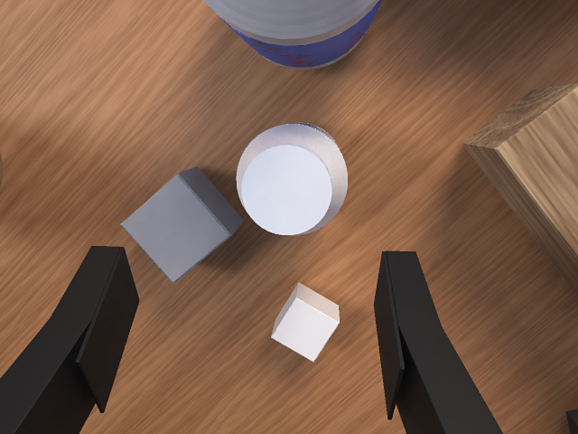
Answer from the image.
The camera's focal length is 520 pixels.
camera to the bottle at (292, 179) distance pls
Around 169 millimetres
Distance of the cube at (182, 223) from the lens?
Around 230 millimetres
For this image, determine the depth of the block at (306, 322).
Around 247 millimetres
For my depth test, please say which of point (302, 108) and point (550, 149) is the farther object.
Point (302, 108)
